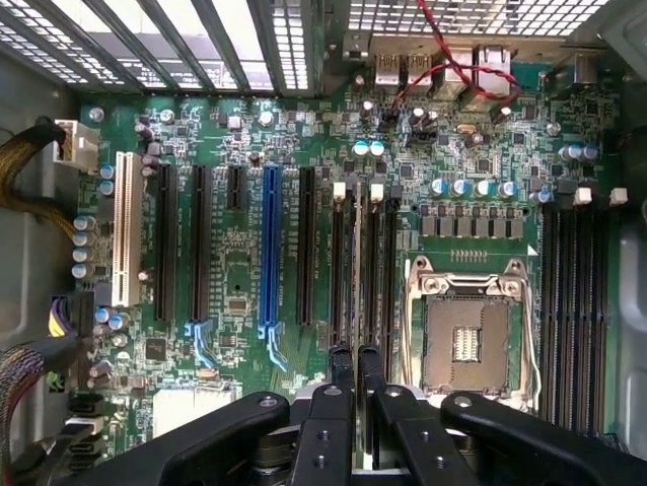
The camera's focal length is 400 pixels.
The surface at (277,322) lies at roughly 23 cm from the camera.
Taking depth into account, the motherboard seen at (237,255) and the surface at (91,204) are 9 cm apart.
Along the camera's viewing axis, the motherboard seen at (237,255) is 23 cm out.
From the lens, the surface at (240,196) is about 22 cm away.
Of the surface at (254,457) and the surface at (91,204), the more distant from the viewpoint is the surface at (91,204).
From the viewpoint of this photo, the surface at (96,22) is 16 cm away.
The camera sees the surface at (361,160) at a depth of 24 cm.
